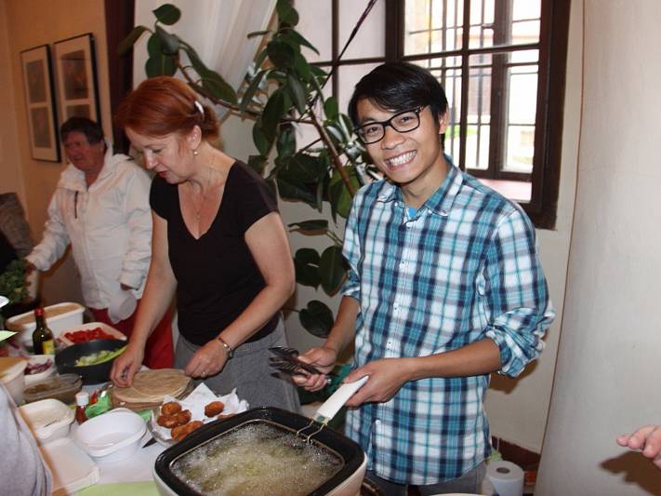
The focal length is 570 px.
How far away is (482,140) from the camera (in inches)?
95.7

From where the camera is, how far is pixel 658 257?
1505mm

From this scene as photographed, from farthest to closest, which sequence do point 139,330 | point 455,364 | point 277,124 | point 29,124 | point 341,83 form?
point 29,124
point 341,83
point 277,124
point 139,330
point 455,364

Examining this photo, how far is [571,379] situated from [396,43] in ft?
5.32

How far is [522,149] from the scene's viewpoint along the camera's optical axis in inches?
90.6

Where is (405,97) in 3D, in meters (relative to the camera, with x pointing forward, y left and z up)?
(1.16, -0.15, 0.31)

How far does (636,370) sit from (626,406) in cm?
12

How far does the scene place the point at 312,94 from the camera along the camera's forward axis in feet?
9.47

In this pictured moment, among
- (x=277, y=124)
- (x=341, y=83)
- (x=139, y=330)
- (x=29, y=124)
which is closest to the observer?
(x=139, y=330)

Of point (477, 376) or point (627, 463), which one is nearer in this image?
point (477, 376)

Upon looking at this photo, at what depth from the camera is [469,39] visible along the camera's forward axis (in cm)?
234

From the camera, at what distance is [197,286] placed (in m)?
1.67

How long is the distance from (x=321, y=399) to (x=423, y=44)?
167 cm

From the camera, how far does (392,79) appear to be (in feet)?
3.82

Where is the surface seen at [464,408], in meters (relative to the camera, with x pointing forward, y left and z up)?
(1.23, -0.29, -0.35)

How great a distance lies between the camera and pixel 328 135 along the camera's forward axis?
2.56m

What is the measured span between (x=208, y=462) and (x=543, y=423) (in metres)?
1.82

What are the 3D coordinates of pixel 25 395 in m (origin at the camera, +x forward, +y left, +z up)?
(1.47, 0.77, -0.37)

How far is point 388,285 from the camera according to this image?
1280 millimetres

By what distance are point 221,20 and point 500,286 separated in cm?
214

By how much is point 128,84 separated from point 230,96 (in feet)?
2.88

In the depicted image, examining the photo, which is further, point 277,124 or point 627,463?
point 277,124

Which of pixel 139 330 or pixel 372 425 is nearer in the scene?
pixel 372 425
